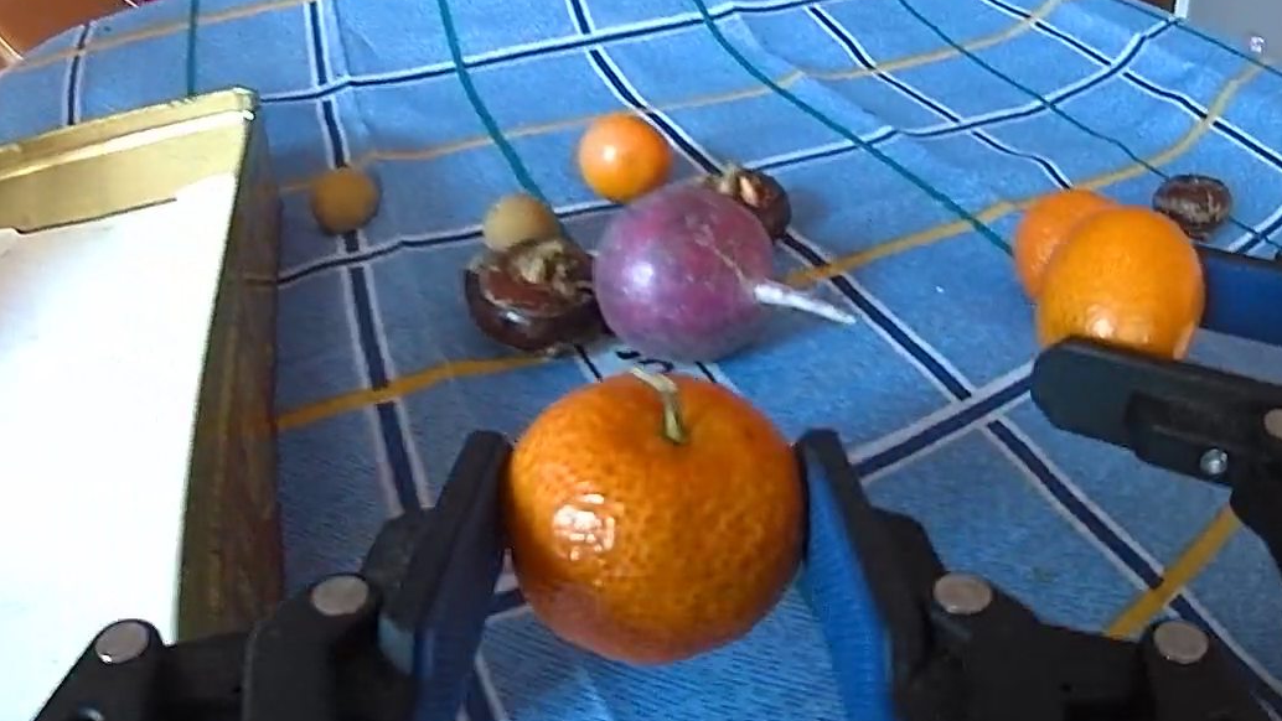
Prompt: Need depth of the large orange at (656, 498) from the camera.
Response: The distance between the lens and the large orange at (656, 498) is 9.5 centimeters.

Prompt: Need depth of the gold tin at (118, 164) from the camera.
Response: The distance between the lens and the gold tin at (118, 164) is 27.8 centimeters.

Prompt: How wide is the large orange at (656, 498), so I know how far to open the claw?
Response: A gripper closing on the large orange at (656, 498) needs an opening of about 4.2 centimeters.

